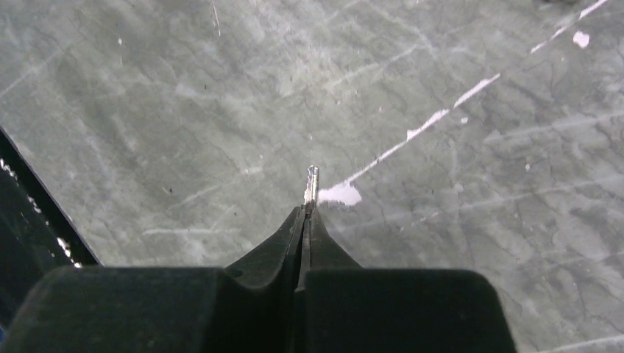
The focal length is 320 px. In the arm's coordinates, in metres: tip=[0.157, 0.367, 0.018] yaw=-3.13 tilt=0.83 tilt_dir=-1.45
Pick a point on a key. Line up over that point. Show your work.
Key: at (312, 184)
Where the gripper would land: (308, 212)
Offset right in the picture ≈ 0.002 m
Offset up in the picture ≈ 0.013 m
Picture right, in the arm's axes = (cos(yaw), sin(yaw)) = (cos(-3.13), sin(-3.13)) = (-1.000, -0.012)
Picture up, in the arm's axes = (-sin(yaw), cos(yaw)) = (0.012, -1.000)
Move = offset right × picture right + offset up × picture up = 0.002 × (-1.000, -0.012) + 0.013 × (0.012, -1.000) = (-0.002, -0.013) m
Goal = tip + move = (0.157, 0.367) + (-0.002, -0.013) = (0.155, 0.354) m
Length of the move = √((-0.002)² + (-0.013)²) = 0.013 m
Lined up already (within 0.02 m)? 0.013 < 0.02, so yes
